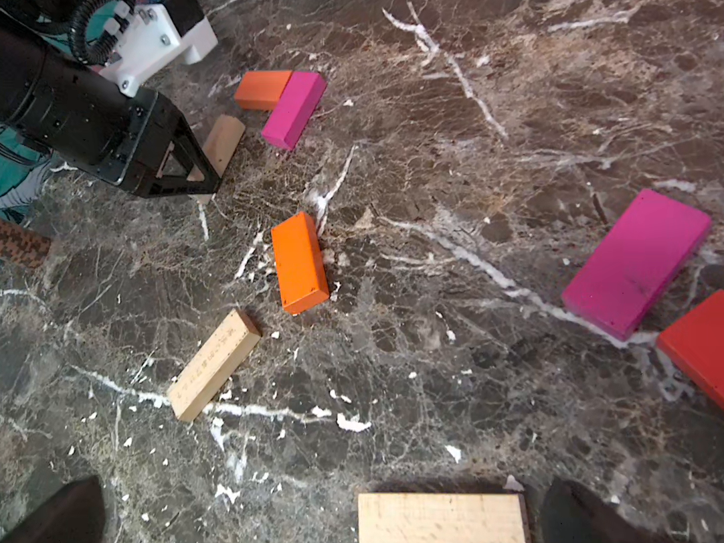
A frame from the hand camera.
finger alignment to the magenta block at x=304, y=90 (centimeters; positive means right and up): (-1, +3)
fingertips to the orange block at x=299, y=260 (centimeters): 21
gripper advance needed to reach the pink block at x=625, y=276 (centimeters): 11
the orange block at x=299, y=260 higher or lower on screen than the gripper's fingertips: higher
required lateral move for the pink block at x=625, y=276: right
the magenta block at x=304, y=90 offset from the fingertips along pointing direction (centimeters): 32
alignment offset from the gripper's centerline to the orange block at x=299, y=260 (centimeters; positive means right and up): (-1, -5)
